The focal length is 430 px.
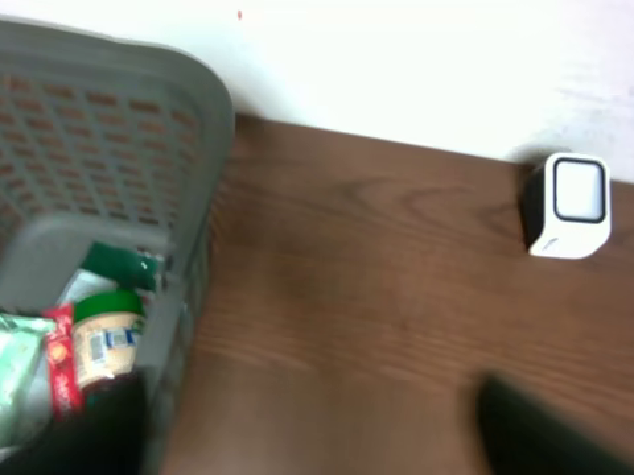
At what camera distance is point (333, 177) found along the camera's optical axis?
620 millimetres

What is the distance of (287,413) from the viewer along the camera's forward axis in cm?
47.8

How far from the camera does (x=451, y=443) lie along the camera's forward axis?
48.1 cm

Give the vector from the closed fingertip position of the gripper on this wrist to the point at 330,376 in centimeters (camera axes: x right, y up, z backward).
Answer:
(1.9, -12.8, -40.5)

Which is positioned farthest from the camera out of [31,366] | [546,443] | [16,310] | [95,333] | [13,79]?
[16,310]

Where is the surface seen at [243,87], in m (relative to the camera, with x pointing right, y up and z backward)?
(-0.104, 0.212, -0.604)

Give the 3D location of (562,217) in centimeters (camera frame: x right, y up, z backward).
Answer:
(31.2, 2.6, -55.0)

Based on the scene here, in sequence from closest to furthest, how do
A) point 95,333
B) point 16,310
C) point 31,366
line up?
point 95,333
point 31,366
point 16,310

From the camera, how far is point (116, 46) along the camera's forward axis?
0.308 metres

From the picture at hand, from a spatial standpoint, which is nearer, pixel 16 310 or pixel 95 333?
pixel 95 333

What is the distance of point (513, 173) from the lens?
0.655 meters

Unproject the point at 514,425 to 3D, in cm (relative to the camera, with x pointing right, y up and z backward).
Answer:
(3.6, -3.5, -7.9)

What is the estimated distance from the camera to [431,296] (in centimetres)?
55.7

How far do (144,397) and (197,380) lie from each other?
16.36 inches

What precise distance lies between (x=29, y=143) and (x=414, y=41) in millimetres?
419

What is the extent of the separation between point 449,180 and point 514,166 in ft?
0.364

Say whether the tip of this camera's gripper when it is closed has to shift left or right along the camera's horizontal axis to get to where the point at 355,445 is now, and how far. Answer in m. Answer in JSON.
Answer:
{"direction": "right", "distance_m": 0.046}

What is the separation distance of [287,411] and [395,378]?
0.132 metres

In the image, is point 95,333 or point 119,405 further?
point 95,333

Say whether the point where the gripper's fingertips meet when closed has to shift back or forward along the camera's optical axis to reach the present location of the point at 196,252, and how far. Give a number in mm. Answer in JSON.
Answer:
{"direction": "forward", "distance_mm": 157}

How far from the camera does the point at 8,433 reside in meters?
0.392

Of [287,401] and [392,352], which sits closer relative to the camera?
[287,401]

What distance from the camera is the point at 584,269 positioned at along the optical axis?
1.957 ft

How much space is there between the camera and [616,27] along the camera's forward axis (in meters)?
0.447

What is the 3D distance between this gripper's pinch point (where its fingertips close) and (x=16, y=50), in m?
0.351

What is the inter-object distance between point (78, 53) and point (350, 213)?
14.88 inches

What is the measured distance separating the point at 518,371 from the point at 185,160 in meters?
0.455
